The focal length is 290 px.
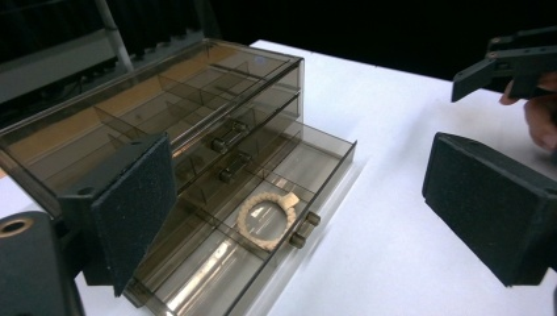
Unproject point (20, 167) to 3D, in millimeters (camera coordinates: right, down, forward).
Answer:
(-162, 6, 178)

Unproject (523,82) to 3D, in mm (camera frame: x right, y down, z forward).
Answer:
(213, -66, 246)

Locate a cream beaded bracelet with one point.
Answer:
(266, 217)

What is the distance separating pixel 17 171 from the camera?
0.175 metres

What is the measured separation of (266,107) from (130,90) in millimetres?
138

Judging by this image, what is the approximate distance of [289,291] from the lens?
0.716 ft

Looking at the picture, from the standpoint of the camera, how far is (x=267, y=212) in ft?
0.891

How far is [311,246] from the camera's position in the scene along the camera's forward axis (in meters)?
0.246

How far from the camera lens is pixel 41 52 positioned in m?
1.563

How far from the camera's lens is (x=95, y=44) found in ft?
5.383

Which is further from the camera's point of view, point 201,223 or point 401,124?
point 401,124

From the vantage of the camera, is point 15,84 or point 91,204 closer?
point 91,204

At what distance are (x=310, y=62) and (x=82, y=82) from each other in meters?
1.879

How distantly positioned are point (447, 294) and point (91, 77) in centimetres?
220.4

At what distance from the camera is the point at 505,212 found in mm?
63

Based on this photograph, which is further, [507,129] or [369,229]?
[507,129]

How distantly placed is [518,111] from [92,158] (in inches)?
19.49

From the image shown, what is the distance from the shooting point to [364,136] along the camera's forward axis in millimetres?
352
